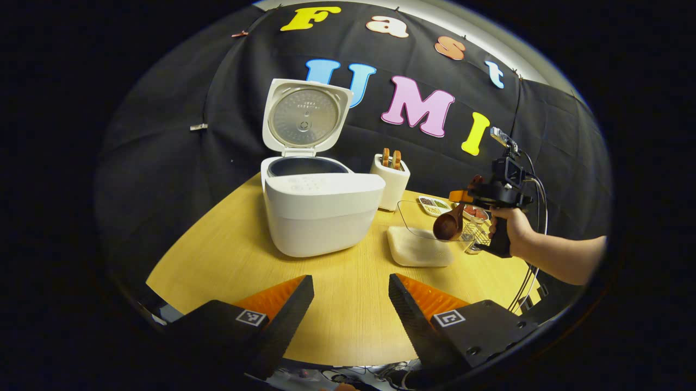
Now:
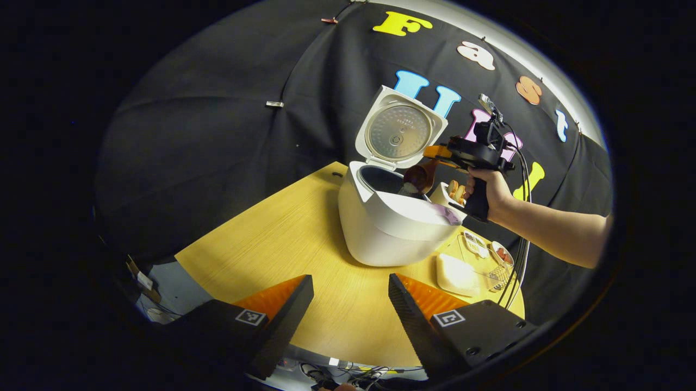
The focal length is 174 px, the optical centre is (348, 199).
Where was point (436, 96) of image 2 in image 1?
[350, 75]
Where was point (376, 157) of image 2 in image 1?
[291, 148]
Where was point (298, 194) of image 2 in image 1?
[230, 206]
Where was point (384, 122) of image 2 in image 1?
[284, 112]
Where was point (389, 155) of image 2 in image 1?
[303, 141]
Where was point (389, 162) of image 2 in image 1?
[306, 149]
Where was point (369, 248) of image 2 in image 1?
[291, 239]
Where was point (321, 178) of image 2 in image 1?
[253, 185]
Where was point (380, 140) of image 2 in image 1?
[288, 130]
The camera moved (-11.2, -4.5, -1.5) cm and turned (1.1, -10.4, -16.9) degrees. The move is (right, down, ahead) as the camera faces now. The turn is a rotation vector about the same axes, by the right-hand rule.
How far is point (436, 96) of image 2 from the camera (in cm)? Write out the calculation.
Match in image 1: (350, 75)
Lens distortion: too large to triangulate
Depth by eye ≈ 59.5 cm
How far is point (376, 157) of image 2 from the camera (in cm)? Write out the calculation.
Match in image 1: (291, 148)
Lens distortion: too large to triangulate
Depth by eye ≈ 50.7 cm
